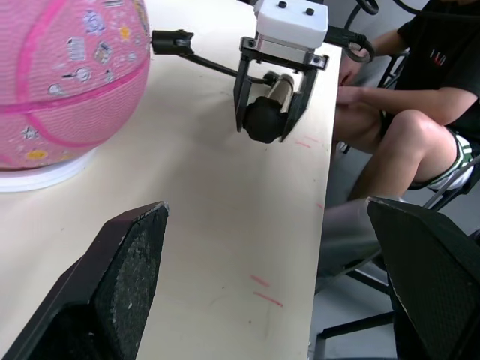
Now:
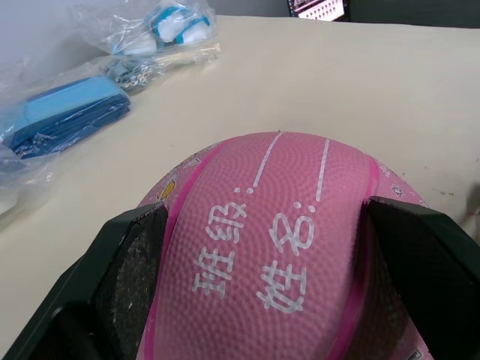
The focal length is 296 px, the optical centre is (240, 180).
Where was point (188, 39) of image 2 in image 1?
out of view
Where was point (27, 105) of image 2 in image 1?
out of view
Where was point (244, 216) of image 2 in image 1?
out of view
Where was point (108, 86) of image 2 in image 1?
out of view
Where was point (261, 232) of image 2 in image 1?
out of view
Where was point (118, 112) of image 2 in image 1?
out of view
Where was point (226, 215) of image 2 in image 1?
out of view
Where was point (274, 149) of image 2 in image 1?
out of view
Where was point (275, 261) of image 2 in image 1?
out of view
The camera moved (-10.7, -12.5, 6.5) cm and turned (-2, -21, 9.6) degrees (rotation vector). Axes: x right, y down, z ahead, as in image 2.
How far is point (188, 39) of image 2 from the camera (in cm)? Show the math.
In image 1: out of view, so can't triangulate
Depth ≈ 51.2 cm
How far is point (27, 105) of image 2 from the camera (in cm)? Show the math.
In image 1: out of view, so can't triangulate
Depth ≈ 36.5 cm
